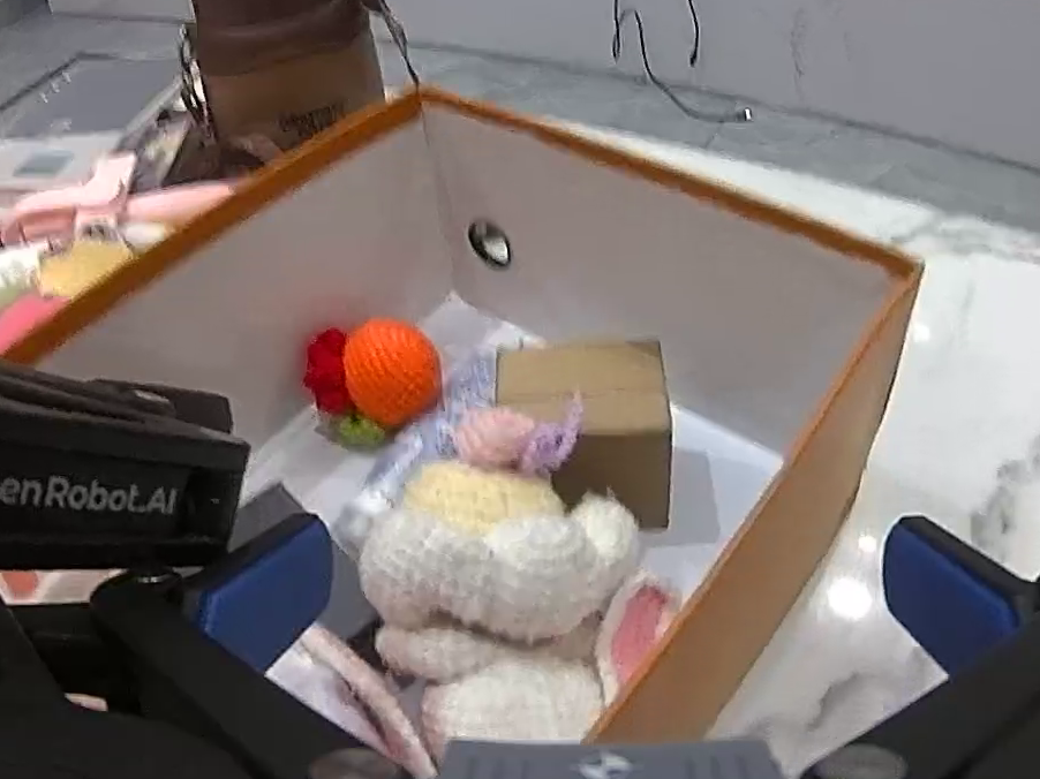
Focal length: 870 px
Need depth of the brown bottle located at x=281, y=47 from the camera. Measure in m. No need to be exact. 0.43 m.
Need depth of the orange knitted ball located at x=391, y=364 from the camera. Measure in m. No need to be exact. 0.33 m.
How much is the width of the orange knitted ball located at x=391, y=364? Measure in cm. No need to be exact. 4 cm.
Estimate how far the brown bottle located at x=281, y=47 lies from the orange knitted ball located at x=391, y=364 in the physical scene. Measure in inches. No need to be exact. 9 in.
